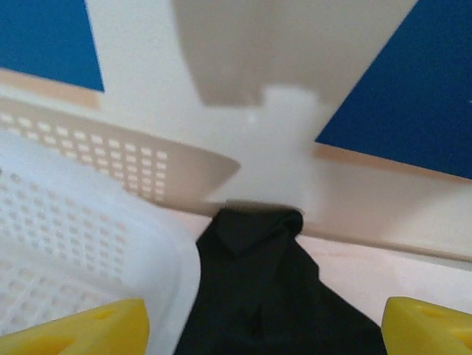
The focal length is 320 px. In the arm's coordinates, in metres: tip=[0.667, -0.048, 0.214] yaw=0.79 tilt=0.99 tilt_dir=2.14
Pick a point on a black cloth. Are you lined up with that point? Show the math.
Black cloth: at (268, 327)
Going straight down, the gripper lands at: (196, 349)
Gap right in the image ≈ 0.055 m
Gap up in the image ≈ 0.016 m
Image right, in the arm's axes = (cos(yaw), sin(yaw)) = (cos(0.79), sin(0.79)) = (0.704, 0.710)
Image up, in the arm's axes = (-sin(yaw), cos(yaw)) = (-0.710, 0.704)
Move = gap right · image right + gap up · image up = 0.055 · (0.704, 0.710) + 0.016 · (-0.710, 0.704) = (0.027, 0.050) m
Goal = tip + move = (0.667, -0.048) + (0.027, 0.050) = (0.694, 0.002) m
Distance to move = √(0.027² + 0.050²) = 0.057 m
Lined up (within 0.02 m)? 0.057 ≥ 0.02, so no
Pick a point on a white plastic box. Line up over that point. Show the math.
White plastic box: at (84, 244)
Going straight down, the gripper lands at: (196, 349)
Gap right in the image ≈ -0.082 m
Gap up in the image ≈ 0.059 m
Image right, in the arm's axes = (cos(yaw), sin(yaw)) = (cos(0.79), sin(0.79)) = (0.704, 0.710)
Image up, in the arm's axes = (-sin(yaw), cos(yaw)) = (-0.710, 0.704)
Move = gap right · image right + gap up · image up = -0.082 · (0.704, 0.710) + 0.059 · (-0.710, 0.704) = (-0.100, -0.017) m
Goal = tip + move = (0.667, -0.048) + (-0.100, -0.017) = (0.567, -0.065) m
Distance to move = √((-0.100)² + (-0.017)²) = 0.101 m
Already lined up (within 0.02 m)? 0.101 ≥ 0.02, so no
